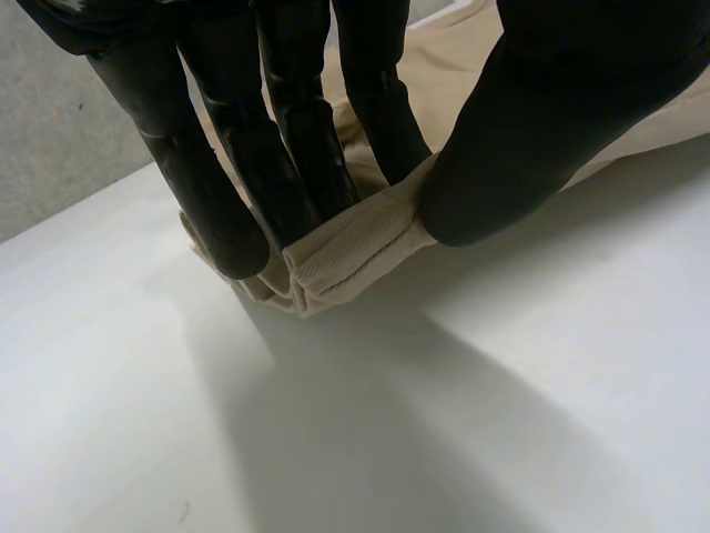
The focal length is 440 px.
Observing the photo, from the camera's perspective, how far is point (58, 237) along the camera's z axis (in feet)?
1.593

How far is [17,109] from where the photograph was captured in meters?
0.524

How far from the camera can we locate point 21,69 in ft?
1.685

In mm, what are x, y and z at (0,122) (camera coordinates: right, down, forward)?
(-428, -178, 520)

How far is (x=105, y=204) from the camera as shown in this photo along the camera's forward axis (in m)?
0.521

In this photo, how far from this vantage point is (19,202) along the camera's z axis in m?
0.556

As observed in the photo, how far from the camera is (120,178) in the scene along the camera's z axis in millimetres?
604

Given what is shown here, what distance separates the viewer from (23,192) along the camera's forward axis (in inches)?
21.85

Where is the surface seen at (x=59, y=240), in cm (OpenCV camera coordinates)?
(-32.4, -3.2, 47.1)

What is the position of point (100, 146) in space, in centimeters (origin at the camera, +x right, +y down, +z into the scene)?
(-34.3, -16.7, 58.0)

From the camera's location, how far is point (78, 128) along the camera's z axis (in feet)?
1.841

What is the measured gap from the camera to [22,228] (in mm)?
566
